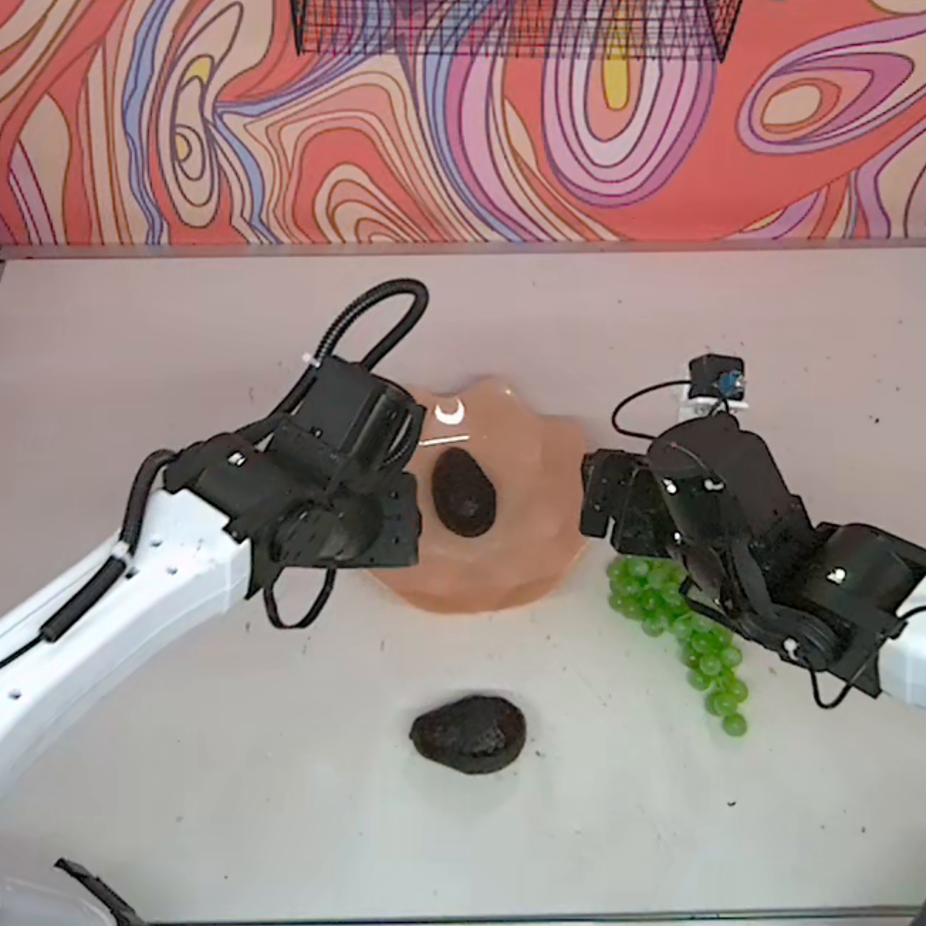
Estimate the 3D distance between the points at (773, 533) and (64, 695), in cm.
39.0
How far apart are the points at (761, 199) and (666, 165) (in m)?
0.13
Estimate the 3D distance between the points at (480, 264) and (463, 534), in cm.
40.5
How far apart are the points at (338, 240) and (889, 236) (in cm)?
68.0
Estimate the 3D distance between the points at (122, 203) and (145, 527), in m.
0.77
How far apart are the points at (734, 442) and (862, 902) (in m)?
0.44
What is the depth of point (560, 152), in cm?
118.8
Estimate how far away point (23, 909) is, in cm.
54.0
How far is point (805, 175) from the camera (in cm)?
120.8
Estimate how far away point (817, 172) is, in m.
1.21
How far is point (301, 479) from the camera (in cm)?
58.4
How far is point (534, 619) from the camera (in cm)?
93.7
